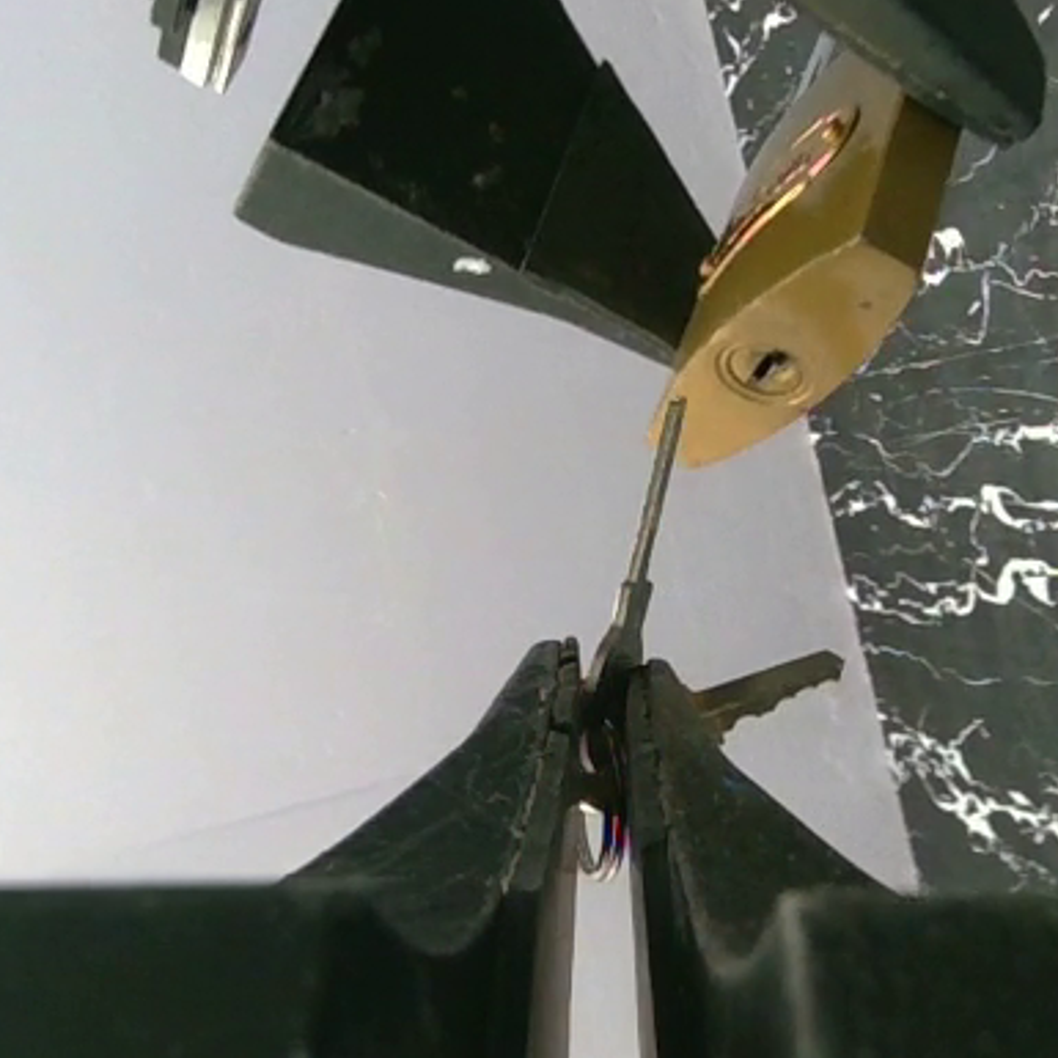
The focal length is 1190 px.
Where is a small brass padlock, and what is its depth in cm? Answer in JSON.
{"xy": [809, 276], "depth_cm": 13.3}
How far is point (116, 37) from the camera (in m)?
0.650
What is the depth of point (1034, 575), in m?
0.593
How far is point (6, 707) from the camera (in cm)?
63.2
